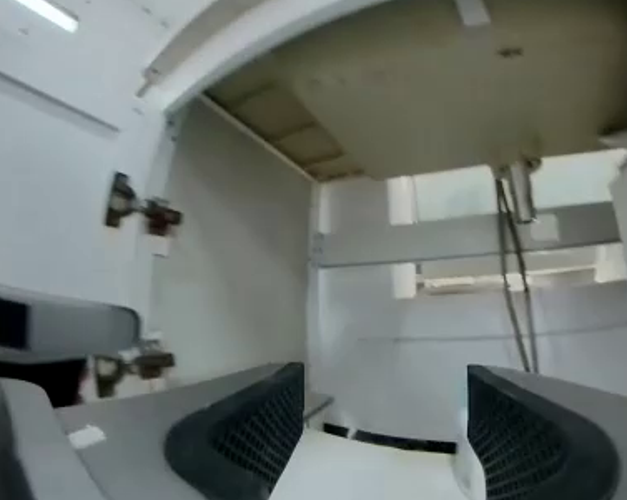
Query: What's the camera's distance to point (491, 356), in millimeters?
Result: 405 millimeters
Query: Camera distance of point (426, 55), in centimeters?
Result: 18.9 centimeters
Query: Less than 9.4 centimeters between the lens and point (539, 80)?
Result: no
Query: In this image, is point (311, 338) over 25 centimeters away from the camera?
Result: yes
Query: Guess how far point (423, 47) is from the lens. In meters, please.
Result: 0.184 meters
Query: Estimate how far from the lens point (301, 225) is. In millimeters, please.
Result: 618 millimeters
